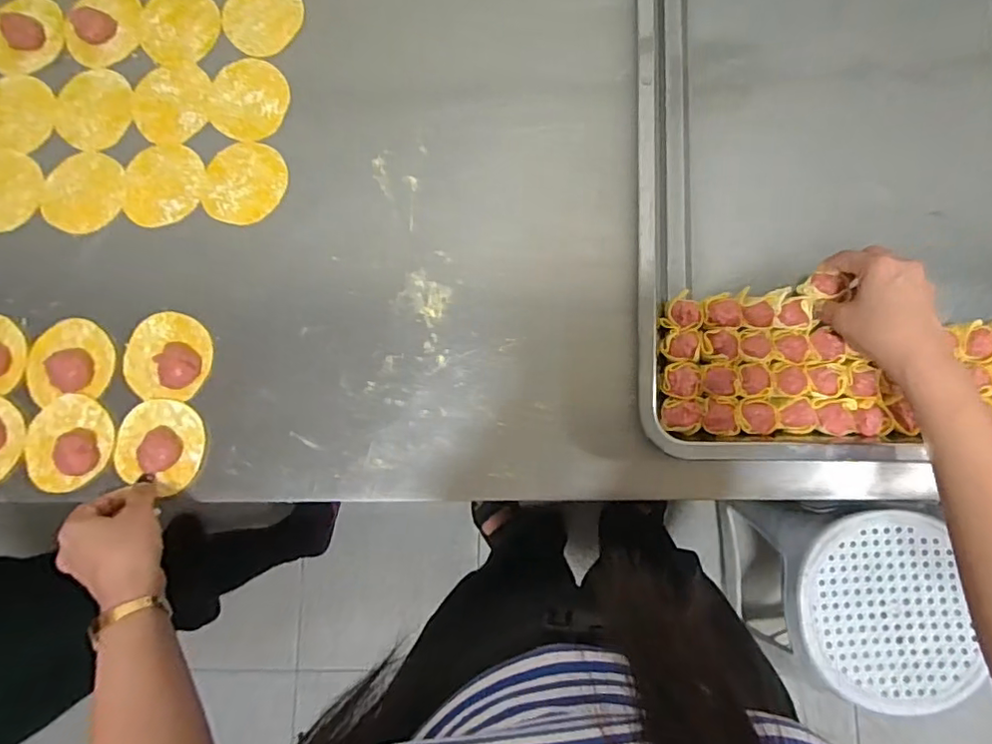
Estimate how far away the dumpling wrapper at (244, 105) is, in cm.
57.1
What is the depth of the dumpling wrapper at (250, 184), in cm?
56.4
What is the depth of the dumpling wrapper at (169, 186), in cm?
56.4
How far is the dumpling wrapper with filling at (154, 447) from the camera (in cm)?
51.5
